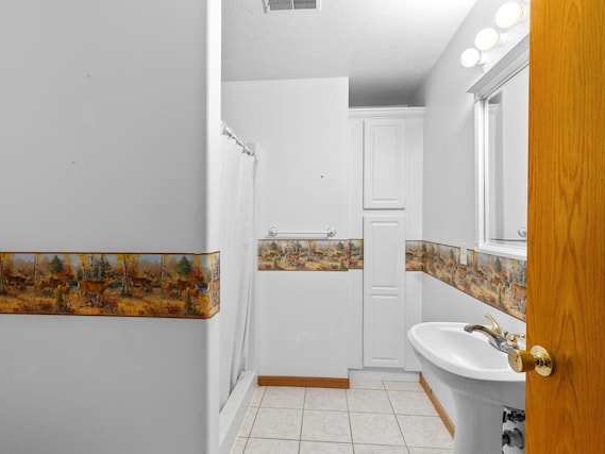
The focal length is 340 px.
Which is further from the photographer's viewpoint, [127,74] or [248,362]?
[248,362]

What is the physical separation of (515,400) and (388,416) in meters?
1.38

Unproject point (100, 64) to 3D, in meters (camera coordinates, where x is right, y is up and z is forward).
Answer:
(-0.69, 0.56, 1.16)

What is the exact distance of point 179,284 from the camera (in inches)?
45.0

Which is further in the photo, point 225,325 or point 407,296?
point 407,296

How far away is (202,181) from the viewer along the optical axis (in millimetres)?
1146

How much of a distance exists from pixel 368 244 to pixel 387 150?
0.76m

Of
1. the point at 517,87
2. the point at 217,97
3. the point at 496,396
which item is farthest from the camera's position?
the point at 517,87

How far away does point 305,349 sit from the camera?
8.54 feet

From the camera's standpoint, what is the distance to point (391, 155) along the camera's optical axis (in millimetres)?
2729

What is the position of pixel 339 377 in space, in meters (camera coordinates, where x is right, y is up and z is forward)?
(0.28, -1.14, 2.58)

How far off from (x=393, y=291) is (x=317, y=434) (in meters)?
1.18

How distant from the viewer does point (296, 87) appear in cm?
262

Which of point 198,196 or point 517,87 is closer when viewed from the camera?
point 198,196

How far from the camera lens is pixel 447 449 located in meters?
1.89

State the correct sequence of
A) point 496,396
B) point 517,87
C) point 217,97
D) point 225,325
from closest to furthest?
point 496,396 < point 217,97 < point 517,87 < point 225,325

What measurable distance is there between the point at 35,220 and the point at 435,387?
2.42 metres

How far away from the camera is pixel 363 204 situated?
2737 millimetres

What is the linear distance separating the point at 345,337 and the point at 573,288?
2.12 meters

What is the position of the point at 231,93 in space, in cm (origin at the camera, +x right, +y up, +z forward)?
(-55, 104, 264)

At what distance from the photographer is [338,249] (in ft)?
8.54

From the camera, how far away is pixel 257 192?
8.49 ft

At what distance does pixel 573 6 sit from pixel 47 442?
1.88 metres
